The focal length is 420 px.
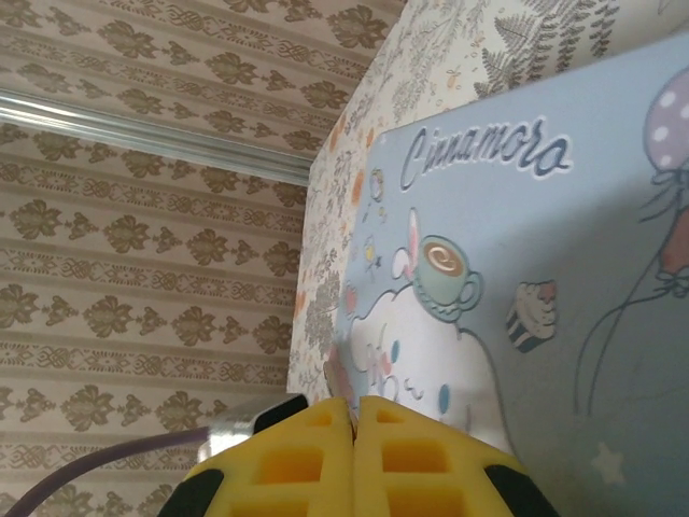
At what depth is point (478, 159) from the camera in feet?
0.40

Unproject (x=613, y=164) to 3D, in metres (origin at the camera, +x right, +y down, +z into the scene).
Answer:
(0.053, -0.019, 0.083)

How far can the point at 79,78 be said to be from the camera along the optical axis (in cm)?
63.2

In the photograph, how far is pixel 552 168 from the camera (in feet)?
0.32

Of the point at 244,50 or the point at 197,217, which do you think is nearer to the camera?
the point at 244,50

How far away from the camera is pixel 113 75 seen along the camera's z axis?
2.047 feet

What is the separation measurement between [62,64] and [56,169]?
183 millimetres

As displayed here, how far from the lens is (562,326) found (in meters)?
0.09

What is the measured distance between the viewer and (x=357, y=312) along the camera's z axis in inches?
7.17

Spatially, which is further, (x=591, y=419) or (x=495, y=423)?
(x=495, y=423)

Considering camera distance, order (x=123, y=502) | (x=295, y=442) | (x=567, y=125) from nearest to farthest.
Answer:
(x=295, y=442) < (x=567, y=125) < (x=123, y=502)

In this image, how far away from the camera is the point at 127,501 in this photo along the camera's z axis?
2.072 feet

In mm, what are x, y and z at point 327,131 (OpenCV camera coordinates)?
(-34, -218, 727)

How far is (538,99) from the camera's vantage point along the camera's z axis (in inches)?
4.09

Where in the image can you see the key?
(336, 373)

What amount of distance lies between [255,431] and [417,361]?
0.07 metres

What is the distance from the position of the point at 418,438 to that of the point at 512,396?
0.124 feet

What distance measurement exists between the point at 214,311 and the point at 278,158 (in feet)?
1.01
